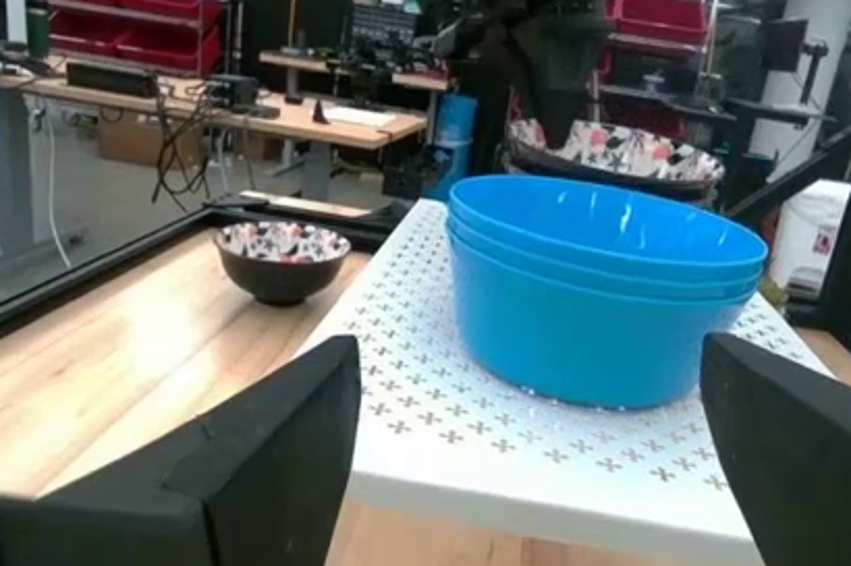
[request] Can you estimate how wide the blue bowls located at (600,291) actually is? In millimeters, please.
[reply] Roughly 98 mm.
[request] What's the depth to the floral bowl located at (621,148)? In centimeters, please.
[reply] 42 cm.
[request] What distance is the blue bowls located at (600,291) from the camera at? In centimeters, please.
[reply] About 21 cm.
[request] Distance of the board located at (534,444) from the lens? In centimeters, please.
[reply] 21 cm from the camera.
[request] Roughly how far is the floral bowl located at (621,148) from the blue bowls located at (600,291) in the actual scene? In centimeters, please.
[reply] The distance is about 23 cm.
